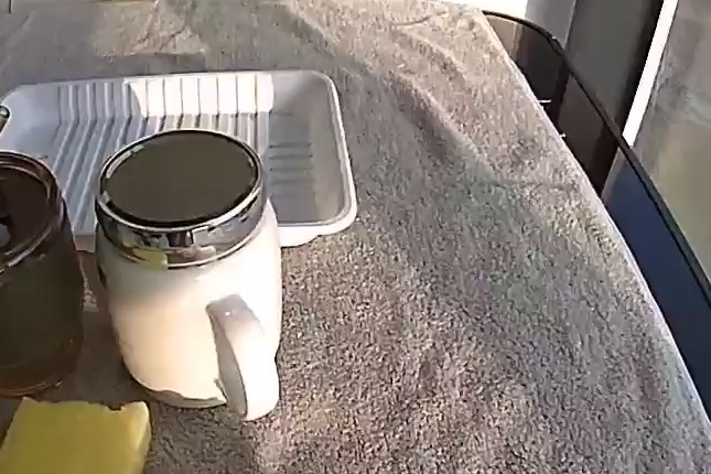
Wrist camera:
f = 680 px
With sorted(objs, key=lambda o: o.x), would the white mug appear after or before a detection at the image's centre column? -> Before
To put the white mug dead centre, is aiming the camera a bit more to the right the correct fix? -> No
